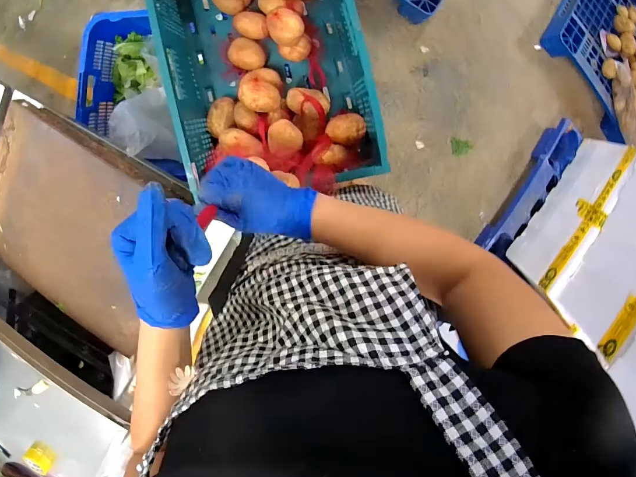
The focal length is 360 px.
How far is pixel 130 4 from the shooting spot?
40.60 inches

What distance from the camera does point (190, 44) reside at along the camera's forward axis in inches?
29.75

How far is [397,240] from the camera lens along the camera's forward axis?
1.231ft

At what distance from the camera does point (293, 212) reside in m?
0.400

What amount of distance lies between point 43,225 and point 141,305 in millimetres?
703

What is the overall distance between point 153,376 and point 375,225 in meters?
0.268

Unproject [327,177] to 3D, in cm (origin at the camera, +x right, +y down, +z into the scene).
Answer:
(2.0, -11.6, 68.9)

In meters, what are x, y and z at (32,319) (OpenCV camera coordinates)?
(-1.116, 0.325, 1.065)

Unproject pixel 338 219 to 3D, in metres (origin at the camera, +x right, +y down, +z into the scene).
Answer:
(0.023, -0.020, 0.393)

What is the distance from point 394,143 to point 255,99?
2.210 ft

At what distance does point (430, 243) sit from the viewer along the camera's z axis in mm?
364

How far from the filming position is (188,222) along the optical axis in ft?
0.848

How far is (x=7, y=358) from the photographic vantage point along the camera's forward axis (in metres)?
0.596

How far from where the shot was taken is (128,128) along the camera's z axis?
2.493ft

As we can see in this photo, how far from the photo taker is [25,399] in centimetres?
64.9
